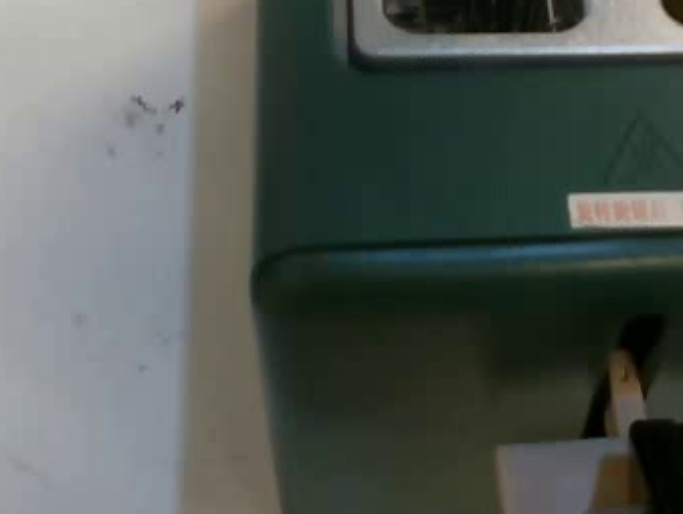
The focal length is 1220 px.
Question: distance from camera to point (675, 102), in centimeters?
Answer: Around 19.4 cm.

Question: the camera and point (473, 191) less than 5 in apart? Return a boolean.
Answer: False

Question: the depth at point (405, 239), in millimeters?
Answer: Maybe 183 mm.

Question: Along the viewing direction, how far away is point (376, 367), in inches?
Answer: Around 7.9 in.

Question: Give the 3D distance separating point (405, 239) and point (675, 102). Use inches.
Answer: My estimate is 2.0 in.

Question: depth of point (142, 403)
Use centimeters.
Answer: 33.9 cm.

